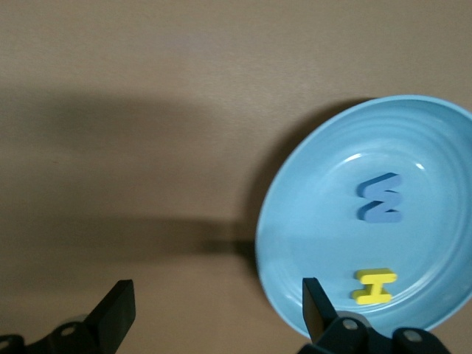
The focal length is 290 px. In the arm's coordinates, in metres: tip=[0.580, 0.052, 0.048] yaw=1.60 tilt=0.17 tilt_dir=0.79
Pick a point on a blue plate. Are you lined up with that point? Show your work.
Blue plate: pixel (310, 200)
Spot straight below the gripper: (214, 241)
Error right in the picture ≈ 0.071 m
Error up in the picture ≈ 0.031 m
Picture right, in the arm's axes = (cos(yaw), sin(yaw)) = (cos(1.60), sin(1.60)) = (-0.029, 1.000)
Picture up, in the arm's axes = (-sin(yaw), cos(yaw)) = (-1.000, -0.029)
Move = error right · picture right + error up · picture up = 0.071 · (-0.029, 1.000) + 0.031 · (-1.000, -0.029) = (-0.033, 0.070) m
Goal = tip + move = (0.580, 0.052) + (-0.033, 0.070) = (0.547, 0.122) m
Distance to move = √((-0.033)² + 0.070²) = 0.077 m
Lined up (within 0.02 m)? 0.077 ≥ 0.02, so no
